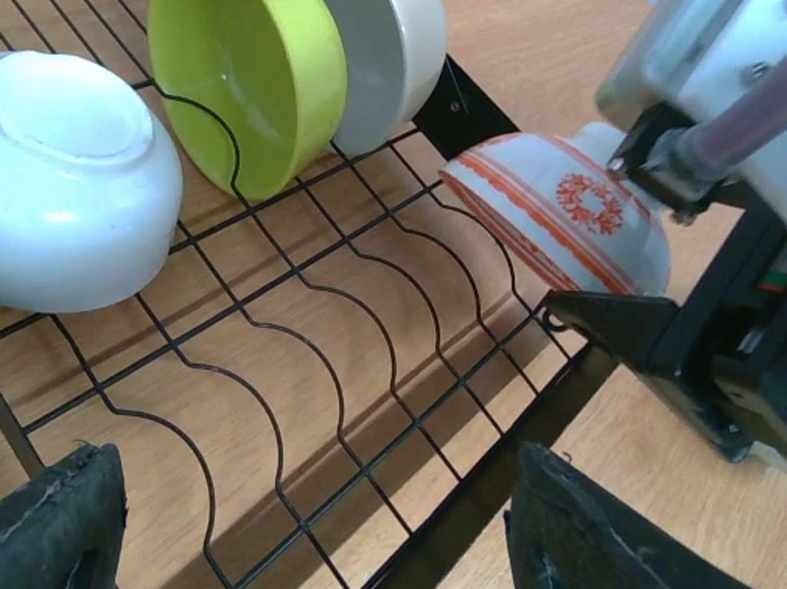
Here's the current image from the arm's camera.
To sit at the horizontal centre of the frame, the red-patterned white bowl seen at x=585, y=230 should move left.
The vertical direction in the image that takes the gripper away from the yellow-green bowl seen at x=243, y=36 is down.
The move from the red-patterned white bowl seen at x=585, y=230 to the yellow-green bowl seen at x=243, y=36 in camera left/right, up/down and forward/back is 132 mm to the left, 102 mm up and 84 mm forward.
